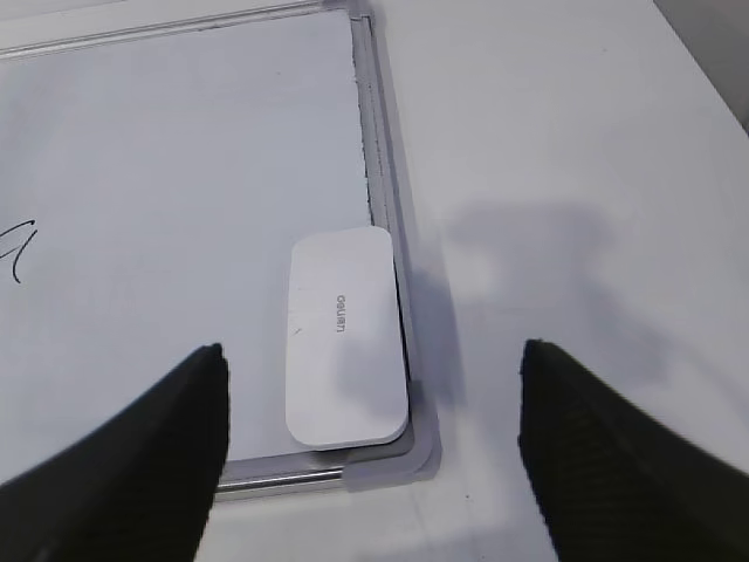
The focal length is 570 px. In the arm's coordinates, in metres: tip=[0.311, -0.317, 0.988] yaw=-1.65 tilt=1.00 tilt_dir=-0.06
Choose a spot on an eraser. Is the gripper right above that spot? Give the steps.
Eraser: pixel (346, 335)
Going straight down, the gripper lands at: (381, 527)
Gap right in the image ≈ -0.016 m
Gap up in the image ≈ 0.086 m
Image right, in the arm's axes = (cos(yaw), sin(yaw)) = (cos(-1.65), sin(-1.65)) = (-0.079, -0.997)
Image up, in the arm's axes = (-sin(yaw), cos(yaw)) = (0.997, -0.079)
Move = gap right × image right + gap up × image up = -0.016 × (-0.079, -0.997) + 0.086 × (0.997, -0.079) = (0.087, 0.009) m
Goal = tip + move = (0.311, -0.317) + (0.087, 0.009) = (0.398, -0.308) m
Length of the move = √(0.087² + 0.009²) = 0.087 m
Lined up (within 0.02 m)? 0.087 ≥ 0.02, so no
